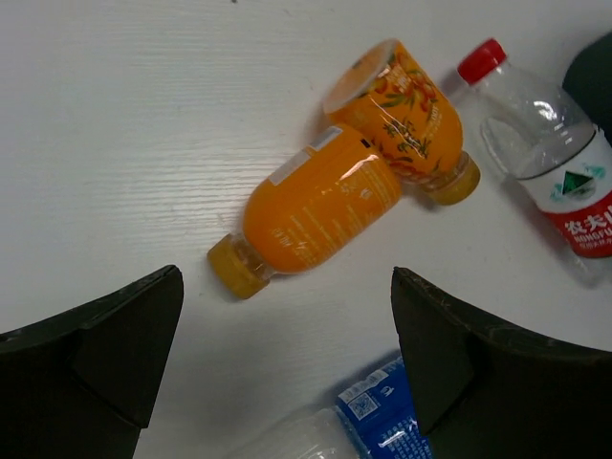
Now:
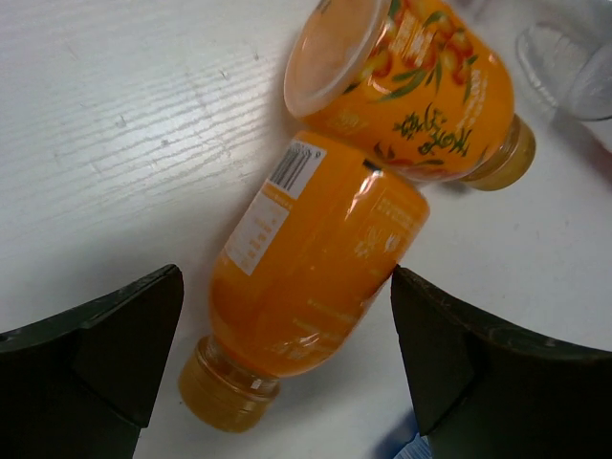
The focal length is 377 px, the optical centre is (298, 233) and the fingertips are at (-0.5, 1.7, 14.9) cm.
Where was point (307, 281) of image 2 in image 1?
[307, 194]
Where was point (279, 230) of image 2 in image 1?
[301, 166]
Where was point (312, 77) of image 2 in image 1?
[342, 93]
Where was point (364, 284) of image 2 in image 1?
[342, 213]
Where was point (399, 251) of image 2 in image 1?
[371, 206]
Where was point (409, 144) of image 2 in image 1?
[392, 141]
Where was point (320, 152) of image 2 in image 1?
[339, 130]
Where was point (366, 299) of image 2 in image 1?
[342, 230]
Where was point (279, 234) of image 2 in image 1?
[300, 168]
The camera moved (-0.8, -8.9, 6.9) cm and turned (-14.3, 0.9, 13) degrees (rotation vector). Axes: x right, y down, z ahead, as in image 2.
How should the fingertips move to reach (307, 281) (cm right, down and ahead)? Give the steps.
In image 1: (307, 194)
Lens distortion: small
With the camera's turn undone = (307, 194) rotated by (14.3, -0.9, -13) degrees = (281, 95)
Disparity in y = 95 − 281 = -186 px
Pixels from centre = 95 − 233 = -138 px
Depth = (focal length × move down − pixels from centre × move ahead) / disparity = (377 × (-8.9) − (-138) × 6.9) / (-186) = (-3355.3 − (-952.2)) / (-186) = -2403.1 / (-186) = 12.9 cm
Right of the camera = (x − centre x) × depth / focal length = (307 − 298) × 12.9 / 377 = 0.3 cm
Down from the camera = (y − centre y) × depth / focal length = (281 − 233) × 12.9 / 377 = 1.6 cm
From the fingertips = (right, down, depth) − fingertips = (0.3, 1.6, 12.9) − (-0.5, 1.7, 14.9) = (0.8, -0.1, -2.0) cm
Between the fingers? maybe
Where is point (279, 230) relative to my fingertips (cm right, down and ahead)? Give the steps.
In image 1: (301, 166)
Lens distortion: small
With the camera's turn undone = (301, 166) rotated by (14.3, -0.9, -13) degrees = (267, 65)
Disparity in y = 65 − 230 = -165 px
Pixels from centre = 65 − 233 = -168 px
Depth = (focal length × move down − pixels from centre × move ahead) / disparity = (377 × (-8.9) − (-168) × 6.9) / (-165) = (-3355.3 − (-1159.2)) / (-165) = -2196.1 / (-165) = 13.3 cm
Right of the camera = (x − centre x) × depth / focal length = (279 − 298) × 13.3 / 377 = -0.7 cm
Down from the camera = (y − centre y) × depth / focal length = (230 − 233) × 13.3 / 377 = -0.1 cm
From the fingertips = (right, down, depth) − fingertips = (-0.7, -0.1, 13.3) − (-0.5, 1.7, 14.9) = (-0.2, -1.8, -1.6) cm
Between the fingers? no
